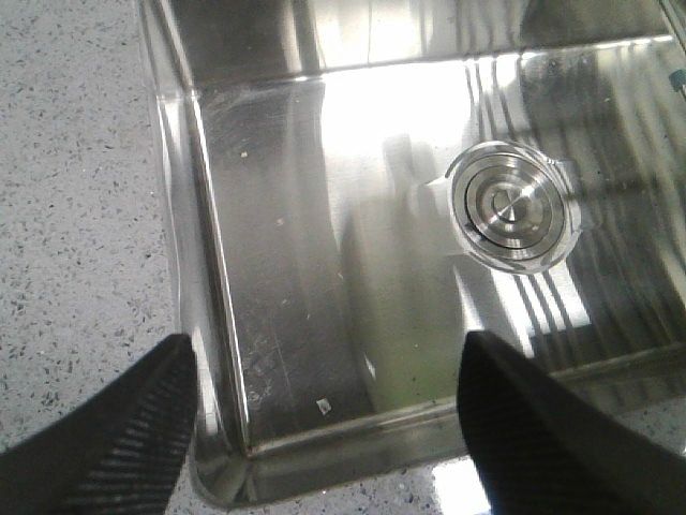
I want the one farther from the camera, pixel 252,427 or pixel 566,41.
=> Pixel 566,41.
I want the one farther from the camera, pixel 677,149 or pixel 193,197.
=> Pixel 677,149.
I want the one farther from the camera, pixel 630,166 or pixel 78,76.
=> Pixel 630,166.
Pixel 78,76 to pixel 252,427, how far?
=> ~28.3 centimetres.
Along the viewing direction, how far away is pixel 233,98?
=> ~49.4 centimetres.
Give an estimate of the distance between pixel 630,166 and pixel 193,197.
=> ~43.3 centimetres.
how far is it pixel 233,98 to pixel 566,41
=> ~35.7 centimetres.
